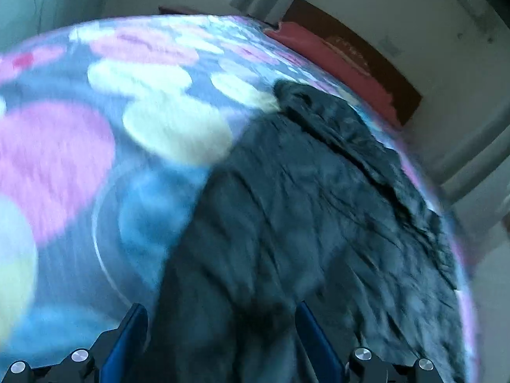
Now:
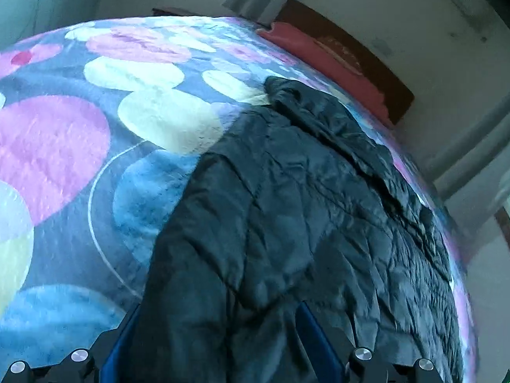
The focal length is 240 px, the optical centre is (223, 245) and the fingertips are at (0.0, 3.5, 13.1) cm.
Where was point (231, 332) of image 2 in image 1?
[241, 355]
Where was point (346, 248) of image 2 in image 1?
[356, 263]
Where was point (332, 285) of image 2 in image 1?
[341, 303]
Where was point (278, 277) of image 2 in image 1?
[287, 297]
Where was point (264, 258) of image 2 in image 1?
[274, 277]
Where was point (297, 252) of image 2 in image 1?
[307, 269]
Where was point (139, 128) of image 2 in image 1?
[144, 136]
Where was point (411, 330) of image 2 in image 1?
[418, 345]
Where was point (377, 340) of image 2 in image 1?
[383, 355]
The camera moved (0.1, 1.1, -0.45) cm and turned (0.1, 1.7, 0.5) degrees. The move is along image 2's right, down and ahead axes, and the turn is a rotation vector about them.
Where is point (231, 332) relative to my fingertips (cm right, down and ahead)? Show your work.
In image 1: (241, 355)
Lens distortion: too large to triangulate
Depth ≈ 11.2 cm
Right of the camera = (x − centre x) × depth / focal length = (231 − 223) × 11.2 / 240 = 0.4 cm
Down from the camera = (y − centre y) × depth / focal length = (332 − 245) × 11.2 / 240 = 4.1 cm
Offset = (right, down, depth) − fingertips = (0.4, 4.1, 11.2) − (0.0, 3.5, 13.1) = (0.4, 0.6, -1.9) cm
Would closing now pinch that exact spot? yes
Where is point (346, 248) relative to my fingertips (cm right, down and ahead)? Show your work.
In image 1: (356, 263)
Lens distortion: too large to triangulate
Depth ≈ 17.9 cm
Right of the camera ≈ 10.2 cm
Down from the camera ≈ 0.2 cm
Offset = (right, down, depth) − fingertips = (10.2, 0.2, 17.9) − (0.0, 3.5, 13.1) = (10.2, -3.3, 4.8) cm
Would closing now pinch that exact spot? no
